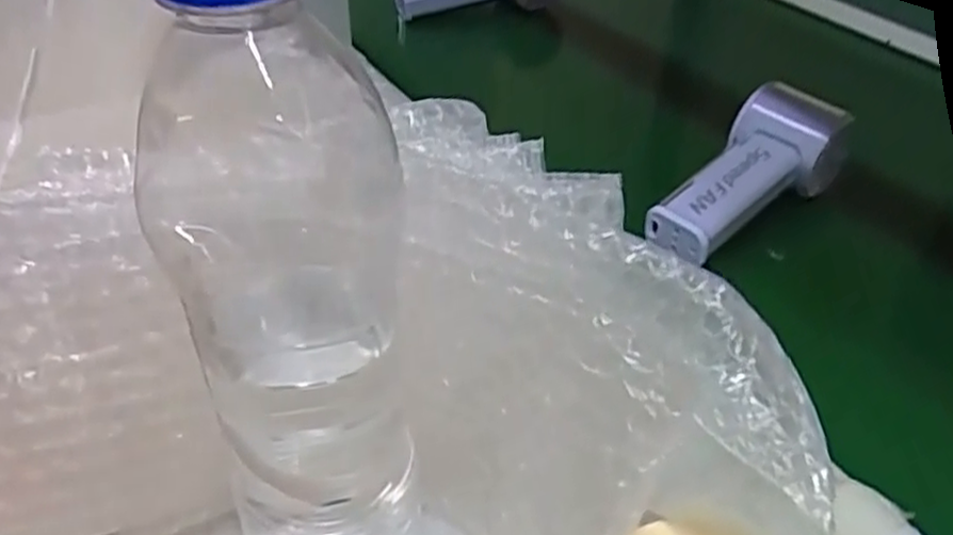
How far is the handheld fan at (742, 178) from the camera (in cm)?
47.5
